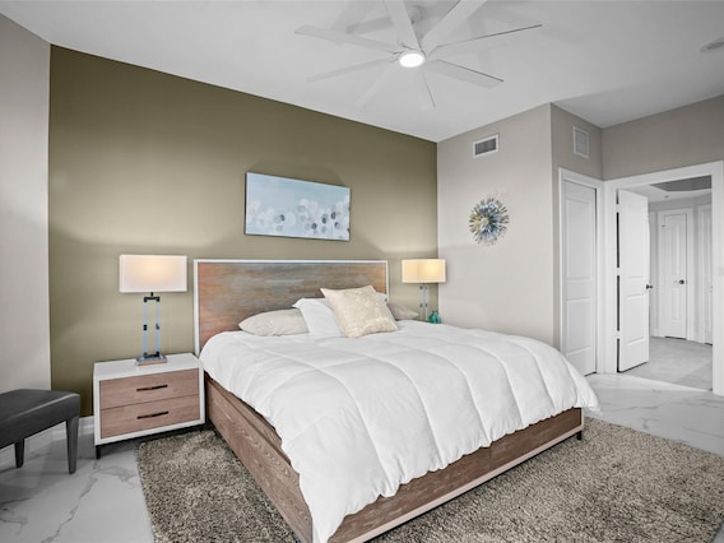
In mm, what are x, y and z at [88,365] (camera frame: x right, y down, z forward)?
(-2054, 703, 2937)

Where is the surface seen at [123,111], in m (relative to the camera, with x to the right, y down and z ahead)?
(-1.90, -1.27, 3.11)

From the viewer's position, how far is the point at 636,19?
2.69m

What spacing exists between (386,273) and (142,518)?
3.26m

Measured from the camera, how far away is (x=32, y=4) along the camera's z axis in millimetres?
2423

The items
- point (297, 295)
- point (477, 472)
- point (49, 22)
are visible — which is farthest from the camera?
point (297, 295)

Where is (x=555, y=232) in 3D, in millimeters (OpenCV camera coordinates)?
(1957, -395, 4049)

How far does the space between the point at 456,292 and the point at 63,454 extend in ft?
13.3

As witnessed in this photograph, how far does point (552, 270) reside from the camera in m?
4.02

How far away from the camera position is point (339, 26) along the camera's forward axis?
8.92 feet

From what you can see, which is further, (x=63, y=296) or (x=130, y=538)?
(x=63, y=296)

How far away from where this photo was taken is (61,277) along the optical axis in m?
2.85

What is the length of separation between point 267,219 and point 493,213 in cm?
254

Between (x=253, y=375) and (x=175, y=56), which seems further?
(x=175, y=56)

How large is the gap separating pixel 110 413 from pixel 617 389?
448 cm

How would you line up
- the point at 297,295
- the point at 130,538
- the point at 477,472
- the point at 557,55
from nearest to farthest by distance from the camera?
the point at 130,538 < the point at 477,472 < the point at 557,55 < the point at 297,295

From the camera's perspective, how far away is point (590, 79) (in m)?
3.53

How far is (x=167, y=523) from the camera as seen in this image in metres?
1.87

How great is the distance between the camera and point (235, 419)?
241 centimetres

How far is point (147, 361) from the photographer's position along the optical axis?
2.83 m

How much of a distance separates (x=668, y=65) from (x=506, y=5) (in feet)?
5.96

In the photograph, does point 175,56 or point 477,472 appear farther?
point 175,56

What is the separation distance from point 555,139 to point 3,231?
467 centimetres
